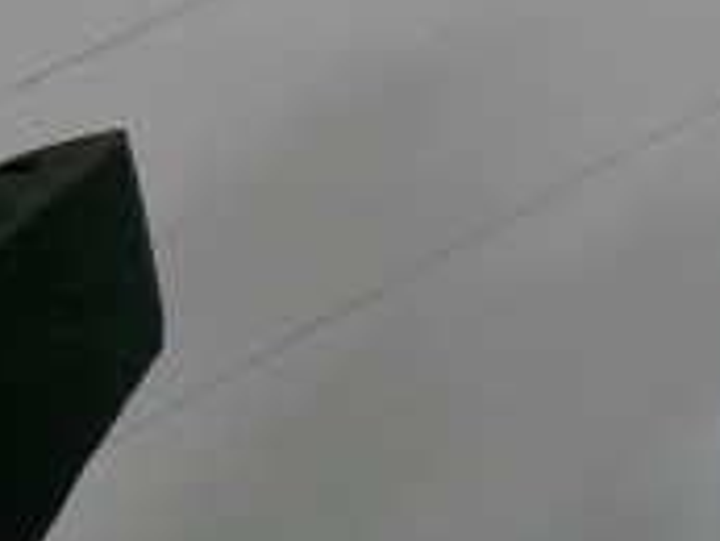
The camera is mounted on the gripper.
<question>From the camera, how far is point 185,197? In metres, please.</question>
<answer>0.218m</answer>
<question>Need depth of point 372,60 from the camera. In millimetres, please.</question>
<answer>225mm</answer>
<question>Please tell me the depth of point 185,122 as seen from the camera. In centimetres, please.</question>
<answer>22.6cm</answer>
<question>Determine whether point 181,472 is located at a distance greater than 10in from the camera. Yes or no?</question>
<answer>no</answer>
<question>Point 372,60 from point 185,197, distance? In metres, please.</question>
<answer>0.055m</answer>
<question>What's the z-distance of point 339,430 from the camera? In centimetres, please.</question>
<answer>19.0cm</answer>
